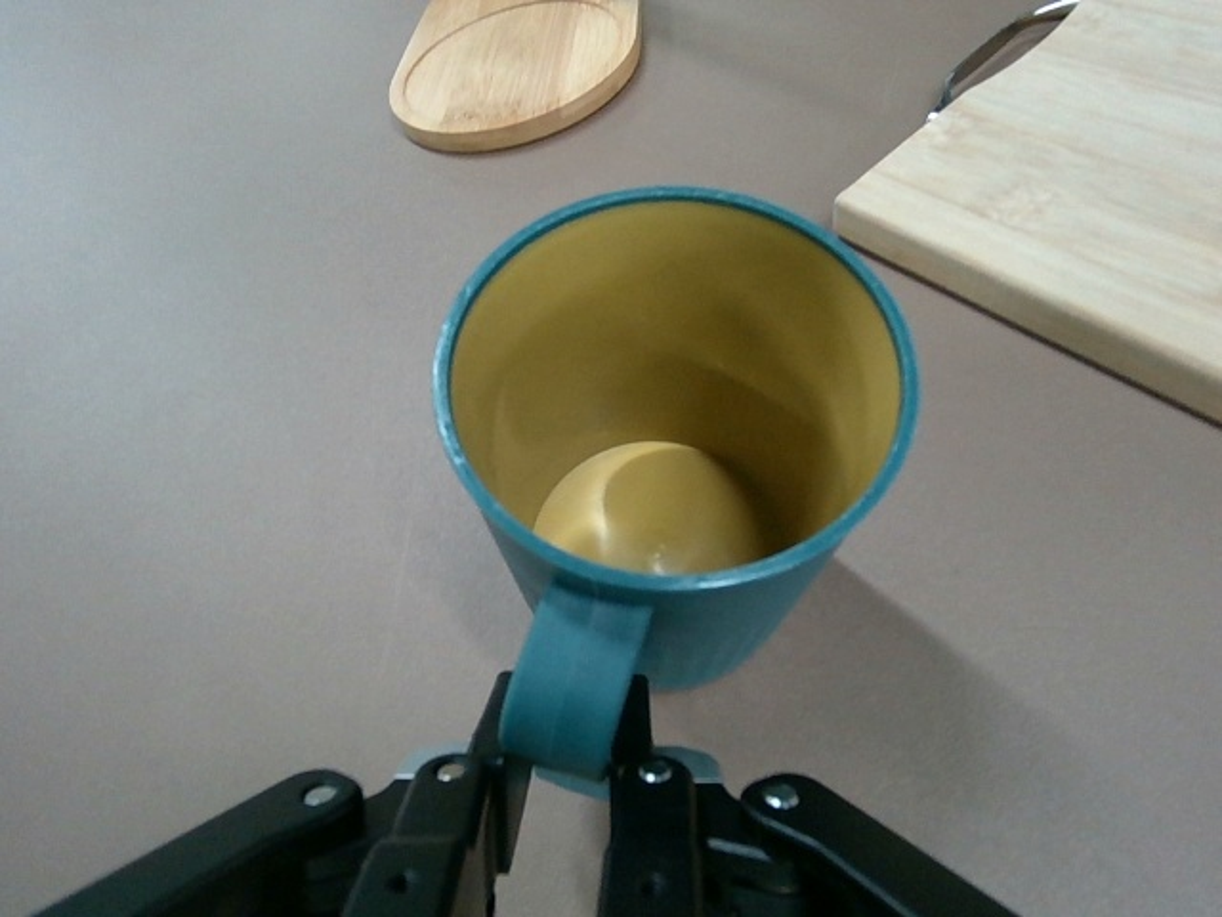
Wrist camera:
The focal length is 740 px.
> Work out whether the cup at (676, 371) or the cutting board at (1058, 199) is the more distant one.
cutting board
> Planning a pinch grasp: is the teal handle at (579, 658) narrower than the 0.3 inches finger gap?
Nope
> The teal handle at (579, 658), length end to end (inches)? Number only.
1.1
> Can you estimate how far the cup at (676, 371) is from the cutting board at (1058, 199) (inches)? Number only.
6.2
